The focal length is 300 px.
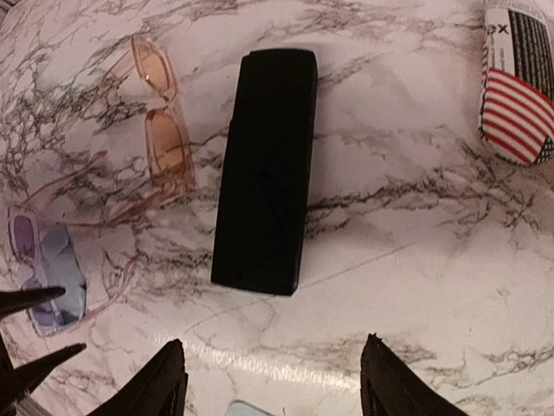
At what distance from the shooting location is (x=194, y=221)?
8.84 inches

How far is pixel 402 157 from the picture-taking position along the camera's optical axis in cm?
19.2

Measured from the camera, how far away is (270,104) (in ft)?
0.62

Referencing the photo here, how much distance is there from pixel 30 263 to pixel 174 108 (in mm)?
256

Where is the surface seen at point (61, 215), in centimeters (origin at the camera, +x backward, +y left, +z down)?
(-26.4, 22.0, 1.0)

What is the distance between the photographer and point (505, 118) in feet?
0.48

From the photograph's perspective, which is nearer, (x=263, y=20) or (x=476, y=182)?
(x=476, y=182)

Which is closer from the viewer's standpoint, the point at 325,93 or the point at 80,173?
the point at 325,93

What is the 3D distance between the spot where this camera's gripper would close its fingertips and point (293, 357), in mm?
120

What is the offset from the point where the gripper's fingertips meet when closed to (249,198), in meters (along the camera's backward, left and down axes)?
(-0.095, 0.014, -0.057)

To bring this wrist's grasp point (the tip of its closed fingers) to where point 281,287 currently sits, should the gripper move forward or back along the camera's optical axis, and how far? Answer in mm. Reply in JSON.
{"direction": "forward", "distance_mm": 83}

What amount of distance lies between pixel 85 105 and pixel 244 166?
0.712 feet

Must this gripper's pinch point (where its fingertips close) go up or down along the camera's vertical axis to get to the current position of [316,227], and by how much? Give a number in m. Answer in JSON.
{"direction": "up", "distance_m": 0.037}

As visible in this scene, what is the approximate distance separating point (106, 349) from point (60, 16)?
1.537ft

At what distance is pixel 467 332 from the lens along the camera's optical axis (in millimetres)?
169

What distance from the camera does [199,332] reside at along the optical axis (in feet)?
0.71

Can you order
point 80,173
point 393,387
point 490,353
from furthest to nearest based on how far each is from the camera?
point 80,173
point 490,353
point 393,387

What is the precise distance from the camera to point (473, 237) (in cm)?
17.5

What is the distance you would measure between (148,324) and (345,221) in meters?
0.18

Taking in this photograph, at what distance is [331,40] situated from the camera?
212mm

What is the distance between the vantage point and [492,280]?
16.8 centimetres

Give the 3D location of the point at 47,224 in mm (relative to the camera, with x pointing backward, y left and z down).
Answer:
(-270, 249, 20)

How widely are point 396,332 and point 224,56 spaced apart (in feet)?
0.83

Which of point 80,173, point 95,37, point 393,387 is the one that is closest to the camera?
point 393,387

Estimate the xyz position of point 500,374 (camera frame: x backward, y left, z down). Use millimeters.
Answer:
(-156, -178, 130)

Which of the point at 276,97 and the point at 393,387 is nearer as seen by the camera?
the point at 393,387
